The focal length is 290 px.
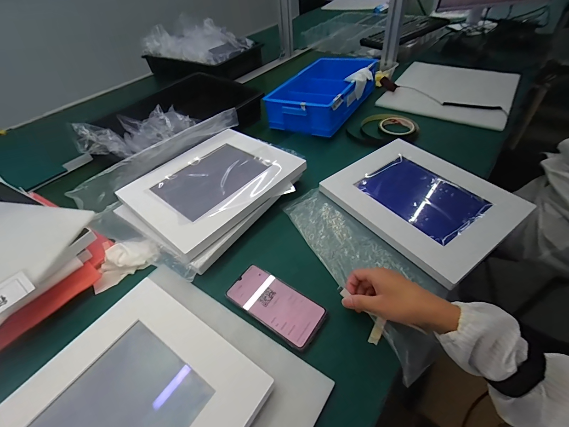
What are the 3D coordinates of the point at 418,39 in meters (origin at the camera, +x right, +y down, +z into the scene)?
(0.494, -0.637, 1.061)

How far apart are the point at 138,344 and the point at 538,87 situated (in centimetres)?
116.6

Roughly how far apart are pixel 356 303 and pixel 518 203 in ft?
1.236

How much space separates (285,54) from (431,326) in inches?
44.76

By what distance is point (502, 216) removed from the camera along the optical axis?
23.06 inches

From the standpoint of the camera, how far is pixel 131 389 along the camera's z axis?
34.9 centimetres

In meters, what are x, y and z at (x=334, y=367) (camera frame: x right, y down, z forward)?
(0.065, 0.198, 0.371)

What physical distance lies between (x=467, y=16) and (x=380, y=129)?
0.928 meters

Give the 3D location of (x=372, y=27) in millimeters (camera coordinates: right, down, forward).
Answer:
(371, -782, 1218)

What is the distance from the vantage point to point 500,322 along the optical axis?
0.309 m

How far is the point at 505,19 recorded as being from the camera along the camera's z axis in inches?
43.78

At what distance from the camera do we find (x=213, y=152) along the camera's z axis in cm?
64.9

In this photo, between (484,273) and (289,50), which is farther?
(289,50)

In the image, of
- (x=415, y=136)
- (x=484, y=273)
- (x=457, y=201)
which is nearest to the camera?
(x=457, y=201)

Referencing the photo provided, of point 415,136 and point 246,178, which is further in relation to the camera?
point 415,136

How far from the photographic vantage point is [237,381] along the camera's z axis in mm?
342

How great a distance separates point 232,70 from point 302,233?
823 millimetres

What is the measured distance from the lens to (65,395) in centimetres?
34.9

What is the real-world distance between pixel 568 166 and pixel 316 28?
1.041 metres

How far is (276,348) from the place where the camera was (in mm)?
388

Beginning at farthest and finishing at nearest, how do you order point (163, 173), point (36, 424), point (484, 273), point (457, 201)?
1. point (484, 273)
2. point (163, 173)
3. point (457, 201)
4. point (36, 424)

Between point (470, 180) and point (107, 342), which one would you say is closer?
point (107, 342)

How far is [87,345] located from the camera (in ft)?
1.260
